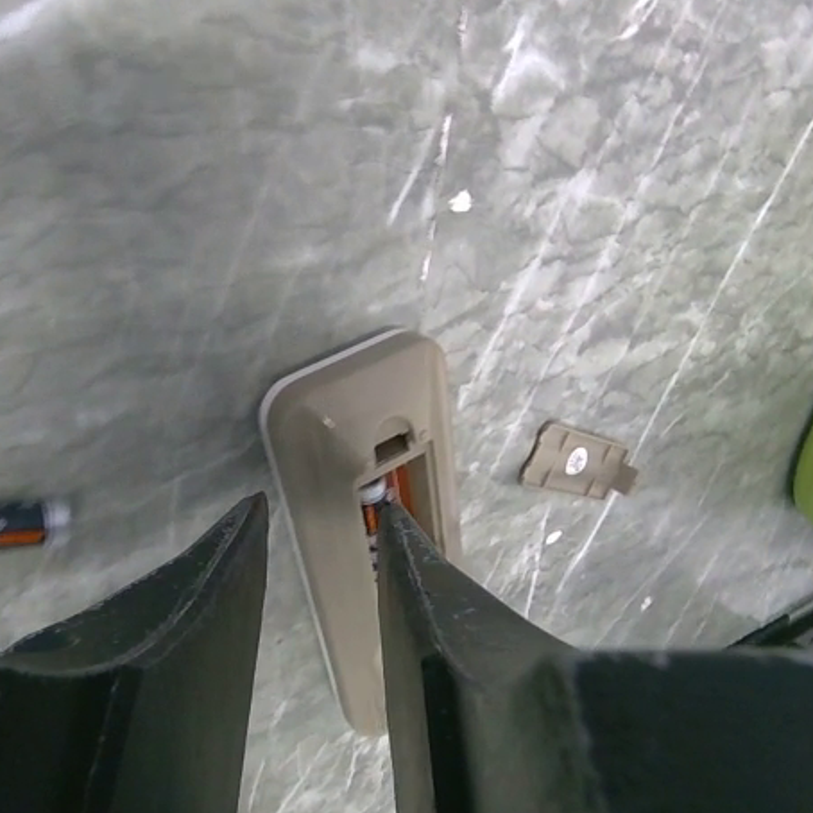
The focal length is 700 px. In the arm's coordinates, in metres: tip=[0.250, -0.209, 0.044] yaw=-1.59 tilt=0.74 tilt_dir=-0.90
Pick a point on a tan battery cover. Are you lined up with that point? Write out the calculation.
Tan battery cover: at (579, 462)
Going straight down, the gripper lands at: (258, 463)
Error right in the image: about 0.131 m
Error up in the image: about -0.038 m
Image right, in the arm's axes = (cos(yaw), sin(yaw)) = (cos(-1.59), sin(-1.59)) = (-0.019, -1.000)
Image up, in the arm's axes = (-sin(yaw), cos(yaw)) = (1.000, -0.019)
Move = error right * image right + error up * image up = 0.131 * (-0.019, -1.000) + (-0.038) * (1.000, -0.019) = (-0.040, -0.130) m
New position = tip + move = (0.250, -0.209) + (-0.040, -0.130) = (0.210, -0.339) m
Length of the move = sqrt((-0.040)^2 + (-0.130)^2) = 0.136 m
Lined up (within 0.02 m)? 0.136 >= 0.02, so no
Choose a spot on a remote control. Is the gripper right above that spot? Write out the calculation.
Remote control: at (350, 536)
Going straight down, the gripper lands at: (258, 463)
Error right in the image: about 0.019 m
Error up in the image: about -0.022 m
Image right, in the arm's axes = (cos(yaw), sin(yaw)) = (cos(-1.59), sin(-1.59)) = (-0.019, -1.000)
Image up, in the arm's axes = (-sin(yaw), cos(yaw)) = (1.000, -0.019)
Move = error right * image right + error up * image up = 0.019 * (-0.019, -1.000) + (-0.022) * (1.000, -0.019) = (-0.022, -0.019) m
New position = tip + move = (0.250, -0.209) + (-0.022, -0.019) = (0.228, -0.228) m
Length of the move = sqrt((-0.022)^2 + (-0.019)^2) = 0.029 m
Lined up (within 0.02 m)? 0.029 >= 0.02, so no
